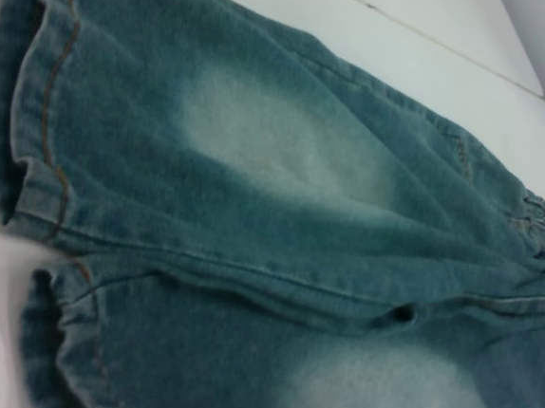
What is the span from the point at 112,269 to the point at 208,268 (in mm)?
43

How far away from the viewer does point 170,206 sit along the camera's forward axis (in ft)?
0.844

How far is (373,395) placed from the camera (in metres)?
0.301

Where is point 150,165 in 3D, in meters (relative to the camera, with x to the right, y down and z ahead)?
(-0.055, -0.017, 0.260)

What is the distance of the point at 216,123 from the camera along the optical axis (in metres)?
0.304

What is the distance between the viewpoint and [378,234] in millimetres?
354

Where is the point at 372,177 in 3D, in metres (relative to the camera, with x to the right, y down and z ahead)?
(0.066, -0.017, 0.380)

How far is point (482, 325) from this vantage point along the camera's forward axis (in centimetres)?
39.7

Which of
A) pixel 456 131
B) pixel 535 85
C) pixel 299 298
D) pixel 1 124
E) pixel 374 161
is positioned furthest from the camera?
pixel 535 85

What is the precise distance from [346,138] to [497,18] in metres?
0.598

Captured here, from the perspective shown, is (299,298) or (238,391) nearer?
(238,391)

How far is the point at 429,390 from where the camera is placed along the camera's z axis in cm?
33.4

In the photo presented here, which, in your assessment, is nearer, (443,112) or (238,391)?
(238,391)

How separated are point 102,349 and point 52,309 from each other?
0.022 m

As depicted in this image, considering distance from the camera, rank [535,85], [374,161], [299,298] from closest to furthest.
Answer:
[299,298] → [374,161] → [535,85]

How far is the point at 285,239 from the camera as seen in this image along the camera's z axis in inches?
11.76

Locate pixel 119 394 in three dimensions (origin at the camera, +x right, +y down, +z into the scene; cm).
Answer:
(-5.4, 6.7, 20.6)

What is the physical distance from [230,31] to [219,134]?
7.1 cm

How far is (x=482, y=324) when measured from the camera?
1.303 ft

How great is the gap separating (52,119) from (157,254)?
0.070 meters

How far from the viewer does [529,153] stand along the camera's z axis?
2.250 ft

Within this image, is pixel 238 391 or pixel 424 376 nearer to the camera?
pixel 238 391
